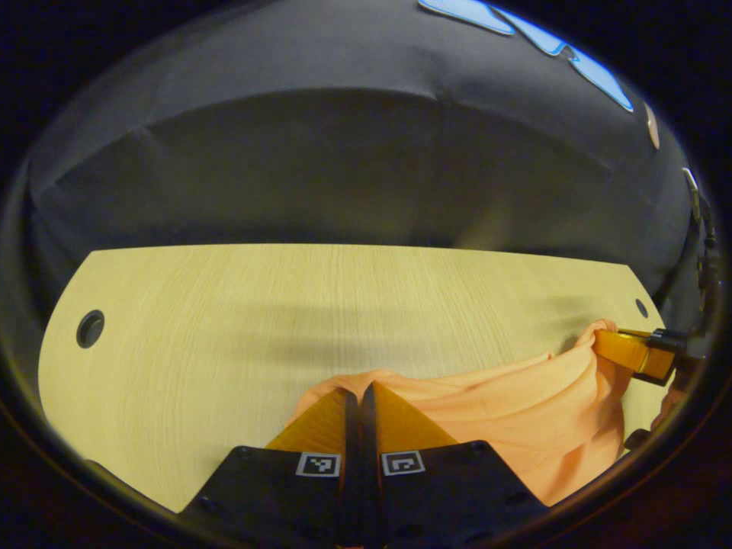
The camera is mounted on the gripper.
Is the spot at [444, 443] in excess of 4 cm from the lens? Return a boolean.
True
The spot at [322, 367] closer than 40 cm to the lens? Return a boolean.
True
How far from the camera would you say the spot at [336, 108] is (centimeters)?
It's roughly 18.1 cm from the lens.
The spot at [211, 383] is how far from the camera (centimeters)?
I'd estimate 15.4 cm.
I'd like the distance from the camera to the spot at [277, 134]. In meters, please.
The spot at [277, 134] sits about 0.195 m away.
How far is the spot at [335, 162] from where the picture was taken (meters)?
Estimated at 0.231 m.
